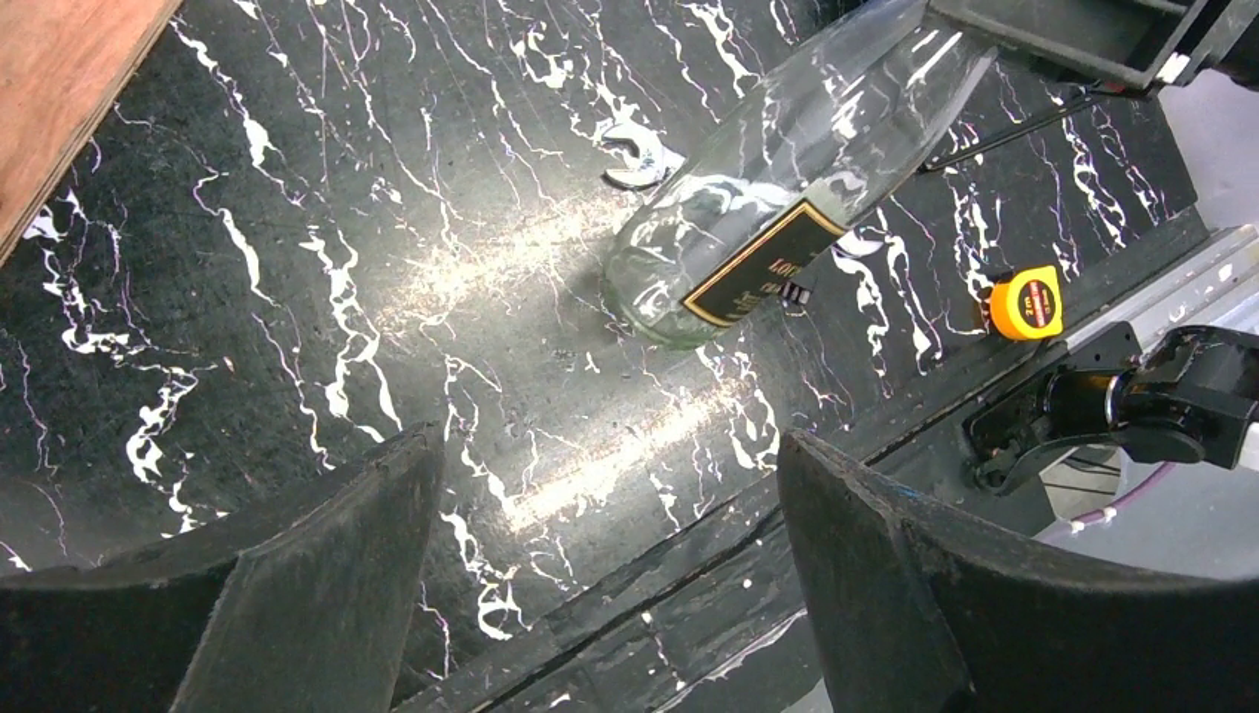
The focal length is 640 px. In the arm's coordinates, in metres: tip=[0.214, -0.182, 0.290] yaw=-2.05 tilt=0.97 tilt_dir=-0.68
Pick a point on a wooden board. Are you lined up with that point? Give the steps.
Wooden board: pixel (76, 43)
Where the gripper would land, going straight down: (490, 416)
Gap right in the picture ≈ -0.229 m
Gap up in the picture ≈ 0.203 m
Picture right, in the arm's axes = (cos(yaw), sin(yaw)) = (cos(-2.05), sin(-2.05)) = (-0.461, -0.887)
Picture up, in the arm's axes = (-sin(yaw), cos(yaw)) = (0.887, -0.461)
Move = gap right * picture right + gap up * picture up = -0.229 * (-0.461, -0.887) + 0.203 * (0.887, -0.461) = (0.286, 0.110) m
Goal = tip + move = (0.214, -0.182) + (0.286, 0.110) = (0.500, -0.072) m
Distance to move = sqrt(0.286^2 + 0.110^2) = 0.306 m
Lined up (within 0.02 m)? 0.306 >= 0.02, so no
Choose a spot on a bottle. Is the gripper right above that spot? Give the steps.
Bottle: pixel (832, 132)
Where the gripper would land, going straight down: (490, 416)
Gap right in the picture ≈ 0.119 m
Gap up in the picture ≈ 0.122 m
Picture right, in the arm's axes = (cos(yaw), sin(yaw)) = (cos(-2.05), sin(-2.05)) = (-0.461, -0.887)
Picture up, in the arm's axes = (-sin(yaw), cos(yaw)) = (0.887, -0.461)
Move = gap right * picture right + gap up * picture up = 0.119 * (-0.461, -0.887) + 0.122 * (0.887, -0.461) = (0.053, -0.162) m
Goal = tip + move = (0.214, -0.182) + (0.053, -0.162) = (0.267, -0.344) m
Distance to move = sqrt(0.053^2 + (-0.162)^2) = 0.170 m
Lined up (within 0.02 m)? 0.170 >= 0.02, so no
